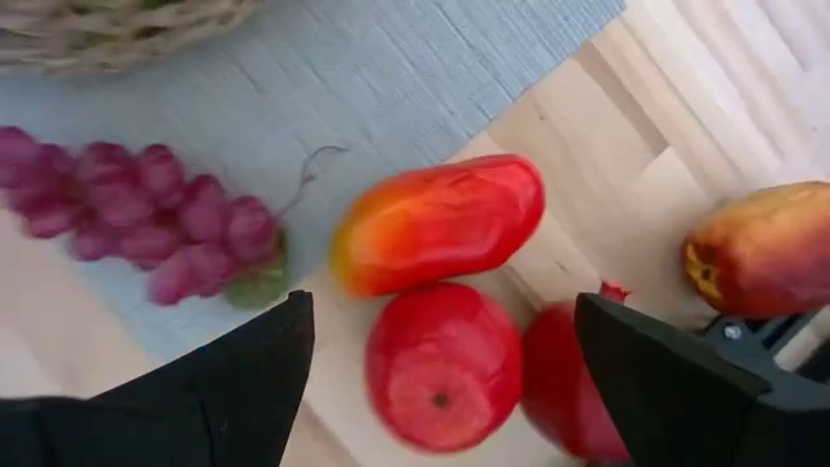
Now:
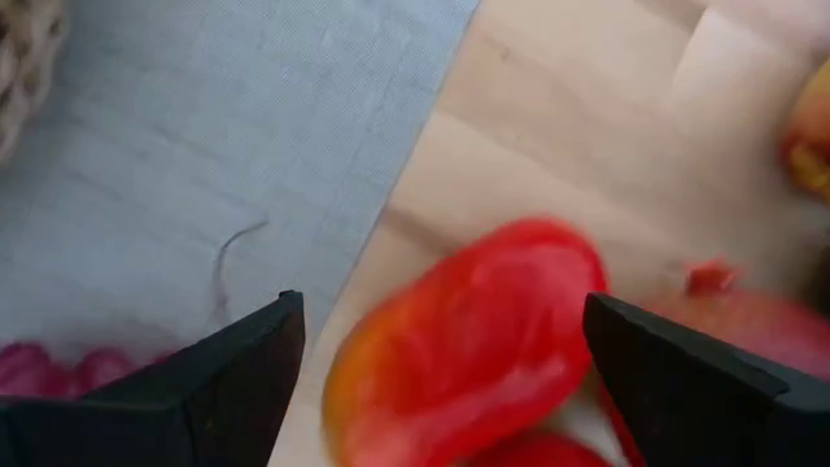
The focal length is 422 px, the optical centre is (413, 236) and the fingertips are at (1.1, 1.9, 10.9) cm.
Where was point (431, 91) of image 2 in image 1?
[487, 116]
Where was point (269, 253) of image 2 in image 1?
[341, 170]
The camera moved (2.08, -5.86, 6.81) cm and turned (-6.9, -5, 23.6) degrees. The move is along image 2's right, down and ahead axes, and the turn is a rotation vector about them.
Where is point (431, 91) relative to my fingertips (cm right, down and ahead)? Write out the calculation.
Match in image 1: (487, 116)
Lens distortion: small
Corrected for the turn = (487, 116) rotated by (6.9, 5, -23.6) degrees = (460, 29)
Parallax in y = 29 - 91 = -62 px
Pixels from centre = 29 - 236 = -207 px
Depth = (focal length * move down - pixels from centre * move ahead) / parallax = (422 * (-5.86) - (-207) * 6.81) / (-62) = (-2472.92 - (-1409.67)) / (-62) = -1063.25 / (-62) = 17.1 cm
Right of the camera = (x - centre x) * depth / focal length = (431 - 413) * 17.1 / 422 = 0.7 cm
Down from the camera = (y - centre y) * depth / focal length = (91 - 236) * 17.1 / 422 = -5.9 cm
Offset = (right, down, depth) - fingertips = (0.7, -5.9, 17.1) - (1.1, 1.9, 10.9) = (-0.4, -7.8, 6.2) cm
Would the fingertips close on that exact spot? no
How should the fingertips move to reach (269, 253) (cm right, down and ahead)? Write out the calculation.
Match in image 1: (341, 170)
Lens distortion: small
Corrected for the turn = (341, 170) rotated by (6.9, 5, -23.6) degrees = (345, 147)
Parallax in y = 147 - 253 = -106 px
Pixels from centre = 147 - 236 = -89 px
Depth = (focal length * move down - pixels from centre * move ahead) / parallax = (422 * (-5.86) - (-89) * 6.81) / (-106) = (-2472.92 - (-606.09)) / (-106) = -1866.83 / (-106) = 17.6 cm
Right of the camera = (x - centre x) * depth / focal length = (269 - 413) * 17.6 / 422 = -6.0 cm
Down from the camera = (y - centre y) * depth / focal length = (253 - 236) * 17.6 / 422 = 0.7 cm
Offset = (right, down, depth) - fingertips = (-6.0, 0.7, 17.6) - (1.1, 1.9, 10.9) = (-7.1, -1.2, 6.7) cm
Would the fingertips close on that exact spot? no
